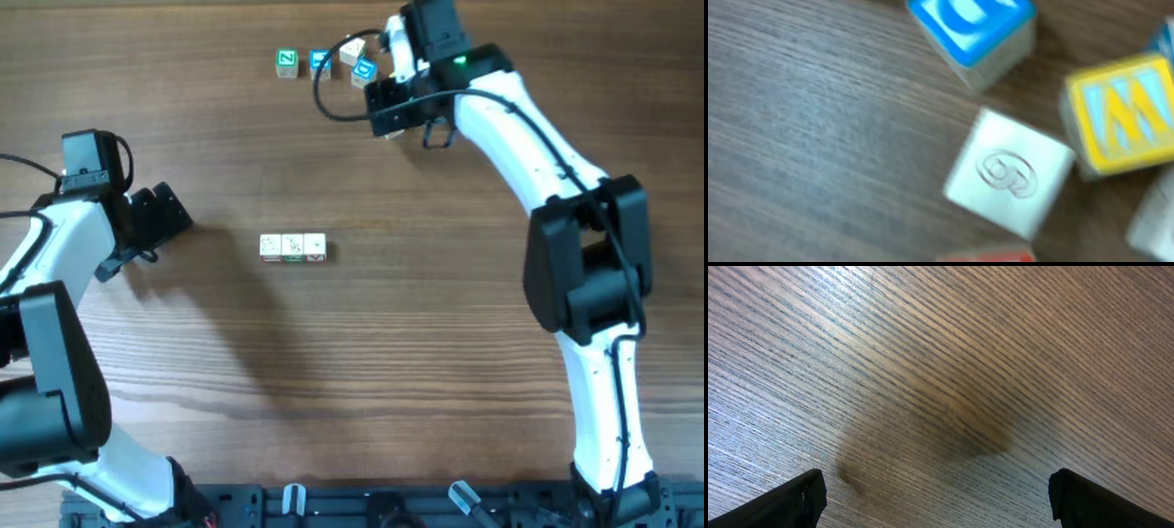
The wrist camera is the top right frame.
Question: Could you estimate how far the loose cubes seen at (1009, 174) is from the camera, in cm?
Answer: I'd say 12 cm.

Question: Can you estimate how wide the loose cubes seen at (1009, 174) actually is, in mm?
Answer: Just about 32 mm.

